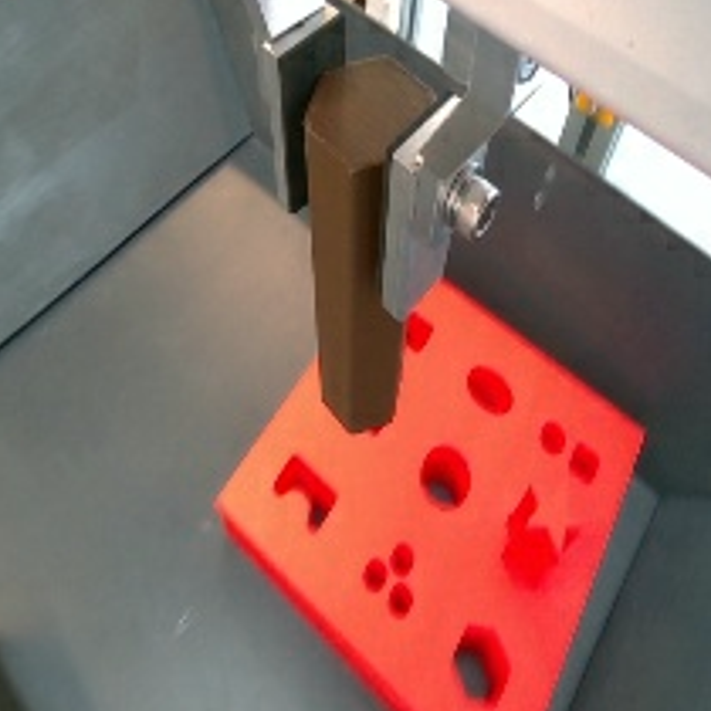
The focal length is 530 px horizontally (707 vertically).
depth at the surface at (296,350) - 48.6 centimetres
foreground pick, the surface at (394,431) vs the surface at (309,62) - The surface at (309,62)
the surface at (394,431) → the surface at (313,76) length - 29.2 centimetres
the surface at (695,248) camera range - 34.0 centimetres
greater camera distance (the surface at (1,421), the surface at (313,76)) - The surface at (1,421)
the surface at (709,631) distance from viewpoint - 35.4 centimetres
